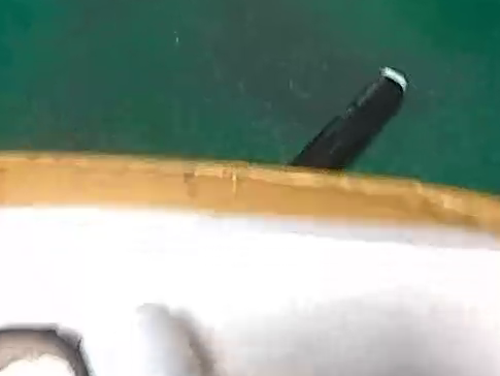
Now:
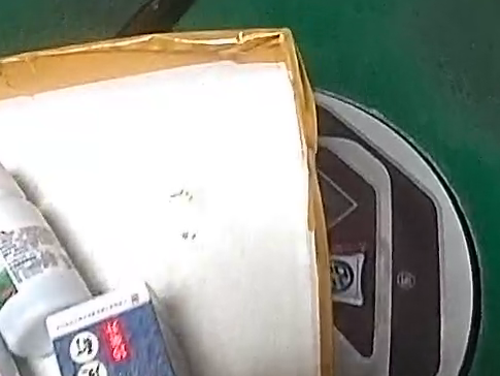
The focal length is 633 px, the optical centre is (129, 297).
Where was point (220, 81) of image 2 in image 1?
[465, 252]
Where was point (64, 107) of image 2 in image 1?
[254, 238]
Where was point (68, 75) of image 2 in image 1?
[276, 204]
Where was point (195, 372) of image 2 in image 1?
out of view
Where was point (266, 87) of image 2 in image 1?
out of view
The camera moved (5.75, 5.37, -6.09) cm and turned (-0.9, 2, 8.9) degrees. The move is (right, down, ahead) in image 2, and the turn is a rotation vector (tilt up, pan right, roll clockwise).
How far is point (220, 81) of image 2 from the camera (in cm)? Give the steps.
In image 1: (465, 252)
Lens distortion: too large to triangulate
Estimated depth ~ 23.8 cm
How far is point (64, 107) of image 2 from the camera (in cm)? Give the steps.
In image 1: (254, 238)
Lens distortion: too large to triangulate
Estimated depth ~ 26.2 cm
